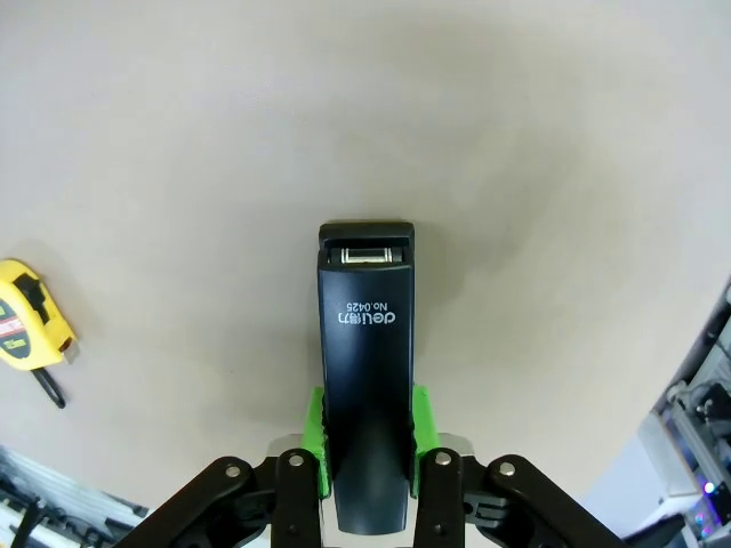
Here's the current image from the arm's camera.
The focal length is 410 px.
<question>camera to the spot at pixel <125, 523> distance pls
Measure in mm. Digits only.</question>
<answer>574</answer>
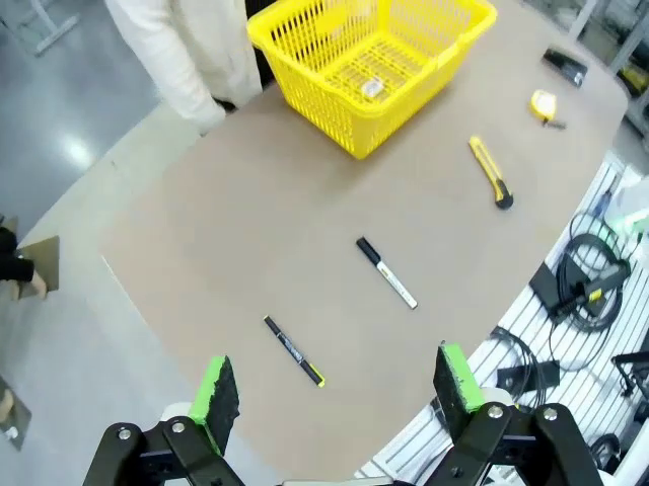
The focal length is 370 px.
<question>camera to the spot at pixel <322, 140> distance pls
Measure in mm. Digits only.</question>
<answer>631</answer>
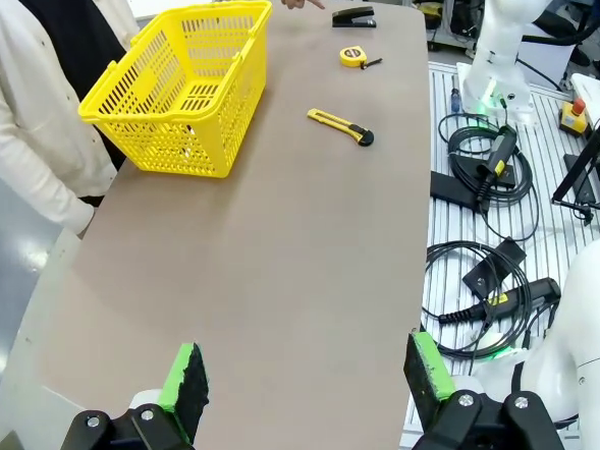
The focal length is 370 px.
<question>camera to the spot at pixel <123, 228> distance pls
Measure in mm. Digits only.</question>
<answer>611</answer>
